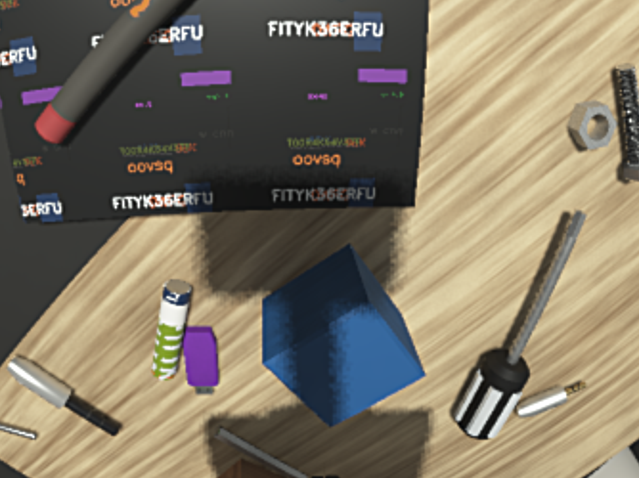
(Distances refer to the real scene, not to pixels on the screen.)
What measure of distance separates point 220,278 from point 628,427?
0.27 metres

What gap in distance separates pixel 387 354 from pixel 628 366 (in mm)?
173

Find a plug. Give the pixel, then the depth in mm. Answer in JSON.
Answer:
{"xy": [201, 360], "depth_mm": 194}

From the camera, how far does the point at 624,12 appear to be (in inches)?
5.94

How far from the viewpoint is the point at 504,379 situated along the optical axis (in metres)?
0.20

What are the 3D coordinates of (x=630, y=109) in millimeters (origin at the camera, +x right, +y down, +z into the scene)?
(118, -51, 160)

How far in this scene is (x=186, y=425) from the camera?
21.9cm

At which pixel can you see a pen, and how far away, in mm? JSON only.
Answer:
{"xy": [144, 20], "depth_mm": 121}

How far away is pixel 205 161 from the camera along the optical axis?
0.498 feet

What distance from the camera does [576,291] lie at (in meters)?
0.21

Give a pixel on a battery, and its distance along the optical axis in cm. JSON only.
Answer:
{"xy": [171, 327], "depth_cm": 18.0}

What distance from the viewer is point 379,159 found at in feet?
0.52

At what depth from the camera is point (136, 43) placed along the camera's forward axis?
0.12 metres

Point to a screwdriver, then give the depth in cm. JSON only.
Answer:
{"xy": [507, 366], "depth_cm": 19.9}

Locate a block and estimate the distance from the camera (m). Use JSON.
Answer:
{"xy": [337, 339], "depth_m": 0.152}

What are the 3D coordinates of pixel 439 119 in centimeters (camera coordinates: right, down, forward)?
(4.1, -4.1, 16.5)

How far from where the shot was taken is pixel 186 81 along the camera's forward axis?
140 mm
